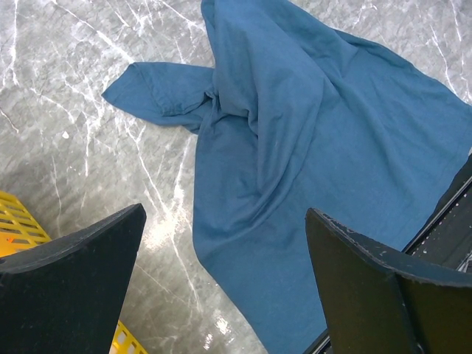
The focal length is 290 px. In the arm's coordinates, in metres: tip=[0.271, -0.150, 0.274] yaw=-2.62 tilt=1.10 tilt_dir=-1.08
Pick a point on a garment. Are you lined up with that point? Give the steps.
Garment: pixel (308, 116)
Where the gripper would land, going straight down: (219, 230)
Error right in the picture ~ 0.111 m
Error up in the picture ~ 0.146 m
Picture right, in the arm's axes = (cos(yaw), sin(yaw)) = (cos(-2.62), sin(-2.62)) = (-0.867, -0.498)
Picture up, in the arm's axes = (-sin(yaw), cos(yaw)) = (0.498, -0.867)
Move = error right * picture right + error up * picture up = 0.111 * (-0.867, -0.498) + 0.146 * (0.498, -0.867) = (-0.024, -0.182) m
New position = tip + move = (0.271, -0.150) + (-0.024, -0.182) = (0.247, -0.332) m
Length of the move = sqrt((-0.024)**2 + (-0.182)**2) = 0.184 m
Lined up (within 0.02 m)? 0.184 >= 0.02, so no
